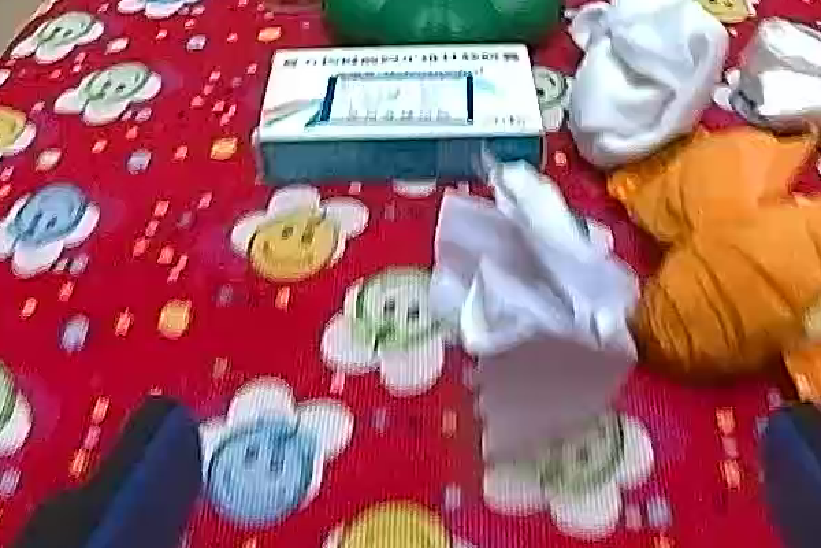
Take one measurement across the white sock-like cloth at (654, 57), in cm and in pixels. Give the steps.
True size ~ 5.5 cm
Endpoints: (568, 122), (711, 15)
Apparent size = sqrt((711 - 568)**2 + (122 - 15)**2) = 179 px
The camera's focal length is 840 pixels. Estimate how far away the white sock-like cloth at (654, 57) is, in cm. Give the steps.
Distance from the camera = focal length * true size / apparent size = 840 * 5.5 / 179 = 25.8 cm
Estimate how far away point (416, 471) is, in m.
0.190
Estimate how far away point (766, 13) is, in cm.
35.2
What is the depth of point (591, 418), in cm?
19.2
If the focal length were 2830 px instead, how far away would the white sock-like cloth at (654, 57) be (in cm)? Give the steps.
Distance from the camera = focal length * true size / apparent size = 2830 * 5.5 / 179 = 87.0 cm
